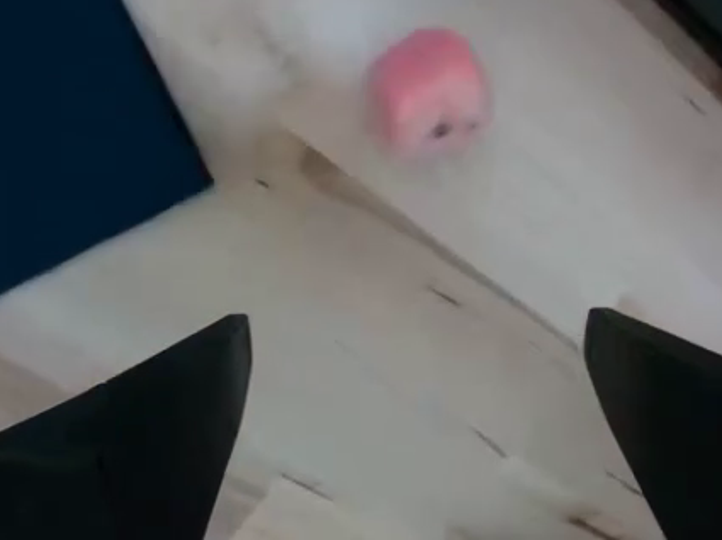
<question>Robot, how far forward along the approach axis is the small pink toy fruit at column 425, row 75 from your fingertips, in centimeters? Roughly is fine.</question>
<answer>About 4 cm, forward only.</answer>
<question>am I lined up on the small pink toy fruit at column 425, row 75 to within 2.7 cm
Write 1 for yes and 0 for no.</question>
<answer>0</answer>
